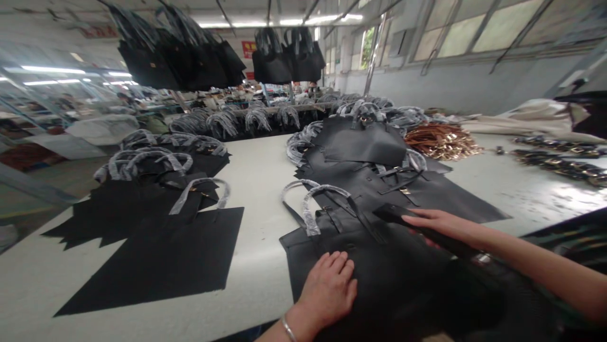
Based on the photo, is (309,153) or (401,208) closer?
(401,208)

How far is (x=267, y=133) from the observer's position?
1.371 m

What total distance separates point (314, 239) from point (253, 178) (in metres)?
0.454

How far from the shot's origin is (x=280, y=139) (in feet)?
4.398

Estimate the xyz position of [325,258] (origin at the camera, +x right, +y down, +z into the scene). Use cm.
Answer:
(4.7, 26.3, 34.7)

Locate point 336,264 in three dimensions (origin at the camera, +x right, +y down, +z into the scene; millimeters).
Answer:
(67, 259, 318)

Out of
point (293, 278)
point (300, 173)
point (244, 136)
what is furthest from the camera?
point (244, 136)

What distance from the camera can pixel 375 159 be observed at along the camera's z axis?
0.638m

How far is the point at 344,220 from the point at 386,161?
390mm

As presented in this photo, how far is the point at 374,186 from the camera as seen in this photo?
0.556m

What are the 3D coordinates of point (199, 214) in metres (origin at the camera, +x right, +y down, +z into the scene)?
(-0.364, 0.192, 0.515)

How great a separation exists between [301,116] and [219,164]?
138.8 cm

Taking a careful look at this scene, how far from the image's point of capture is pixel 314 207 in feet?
1.687

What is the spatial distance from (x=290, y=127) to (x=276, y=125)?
0.513ft

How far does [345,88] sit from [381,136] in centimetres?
708.4

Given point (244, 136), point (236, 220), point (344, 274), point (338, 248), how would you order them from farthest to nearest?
point (244, 136)
point (236, 220)
point (338, 248)
point (344, 274)

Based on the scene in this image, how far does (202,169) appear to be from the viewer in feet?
2.510

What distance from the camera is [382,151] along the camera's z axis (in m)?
0.636

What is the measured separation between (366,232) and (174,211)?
64.6cm

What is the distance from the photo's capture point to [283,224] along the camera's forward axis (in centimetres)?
45.8

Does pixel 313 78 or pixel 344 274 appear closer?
pixel 344 274

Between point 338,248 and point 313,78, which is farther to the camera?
point 313,78

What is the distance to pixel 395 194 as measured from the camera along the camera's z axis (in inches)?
20.98
